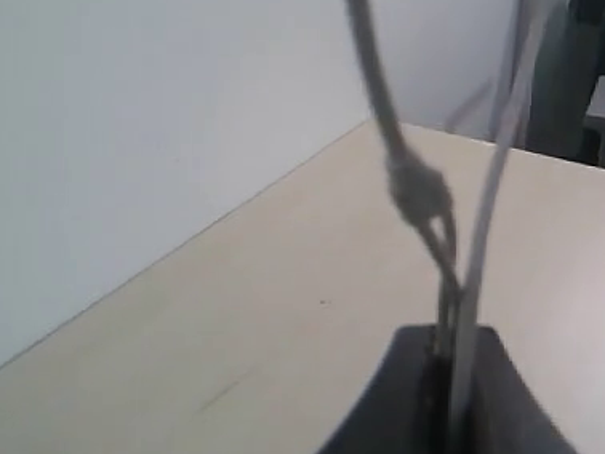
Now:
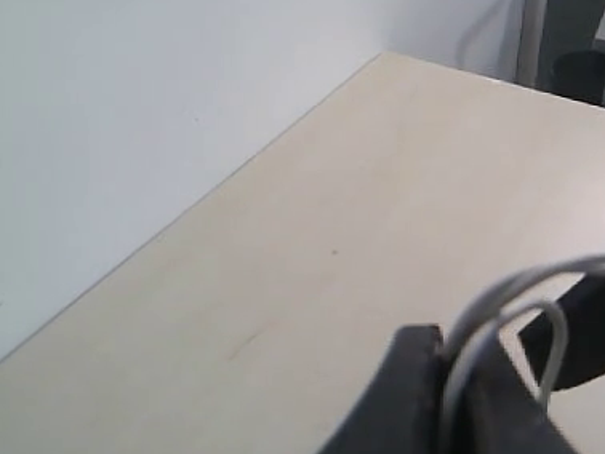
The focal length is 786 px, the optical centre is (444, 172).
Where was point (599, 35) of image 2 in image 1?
[590, 113]
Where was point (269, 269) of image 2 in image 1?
[251, 317]
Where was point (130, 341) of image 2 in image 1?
[89, 390]
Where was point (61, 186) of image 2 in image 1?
[24, 210]
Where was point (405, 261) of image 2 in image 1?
[402, 310]
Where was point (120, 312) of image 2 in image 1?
[80, 360]
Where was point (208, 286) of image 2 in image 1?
[182, 334]
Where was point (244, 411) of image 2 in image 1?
out of view
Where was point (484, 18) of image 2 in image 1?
[471, 100]
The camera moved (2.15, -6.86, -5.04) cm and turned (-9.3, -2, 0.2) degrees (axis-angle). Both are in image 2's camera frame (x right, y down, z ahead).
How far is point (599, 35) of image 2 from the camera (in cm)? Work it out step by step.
In image 1: (590, 113)
Lens distortion: small
Corrected for the turn = (590, 113) rotated by (9.3, 2, -0.2) degrees = (622, -20)
Shift in y = -20 - 35 = -55 px
Pixels from centre = -20 - 172 = -192 px
Depth = (focal length * move down - pixels from centre * move ahead) / shift = (786 * (-6.86) - (-192) * (-5.04)) / (-55) = (-5391.96 - 967.68) / (-55) = -6359.64 / (-55) = 115.6 cm
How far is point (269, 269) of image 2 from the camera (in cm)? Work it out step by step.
In image 1: (251, 317)
Lens distortion: small
Corrected for the turn = (251, 317) rotated by (9.3, 2, -0.2) degrees = (283, 188)
Shift in y = 188 - 269 = -81 px
Pixels from centre = 188 - 172 = 16 px
Depth = (focal length * move down - pixels from centre * move ahead) / shift = (786 * (-6.86) - 16 * (-5.04)) / (-81) = (-5391.96 - (-80.64)) / (-81) = -5311.32 / (-81) = 65.6 cm
